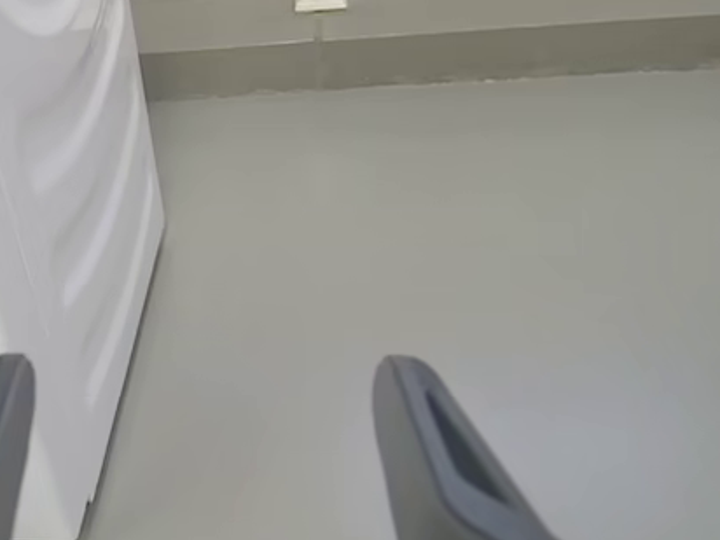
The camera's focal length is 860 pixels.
distance camera the spot at pixel (668,119)
In centimeters, please.
=> 108.3 centimetres
200 centimetres: is the spot at pixel (217,158) farther than that from the camera? Answer yes or no.
=> no
Quick one: the spot at pixel (256,131) nearer the lens than the spot at pixel (329,458)? Answer yes or no.
=> no
Depth-wise, the spot at pixel (177,455) or the spot at pixel (69,488): which comes first?
=> the spot at pixel (69,488)
